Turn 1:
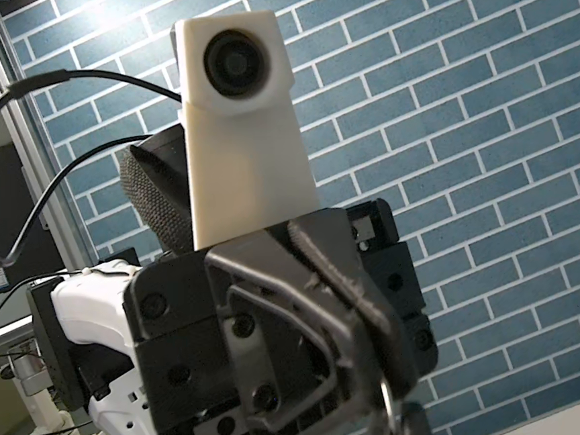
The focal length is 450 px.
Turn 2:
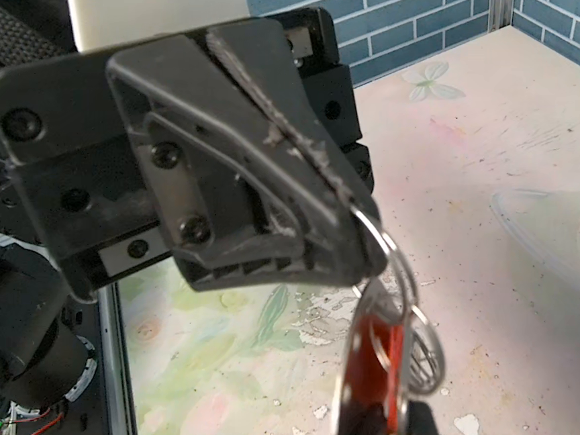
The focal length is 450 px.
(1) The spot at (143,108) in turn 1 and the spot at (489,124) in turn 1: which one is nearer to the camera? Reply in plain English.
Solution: The spot at (489,124) in turn 1 is nearer.
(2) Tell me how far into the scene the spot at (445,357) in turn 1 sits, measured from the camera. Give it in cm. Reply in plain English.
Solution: About 70.7 cm from the camera.
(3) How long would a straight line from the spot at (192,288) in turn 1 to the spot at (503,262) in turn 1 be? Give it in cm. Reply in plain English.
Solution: Roughly 62.6 cm.
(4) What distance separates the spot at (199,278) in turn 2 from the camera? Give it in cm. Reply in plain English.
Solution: 12.8 cm or so.
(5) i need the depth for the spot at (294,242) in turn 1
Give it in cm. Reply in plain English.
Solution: The camera is 14.7 cm from the spot at (294,242) in turn 1.
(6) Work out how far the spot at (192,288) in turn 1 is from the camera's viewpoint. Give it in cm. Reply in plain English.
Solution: Approximately 15.3 cm.
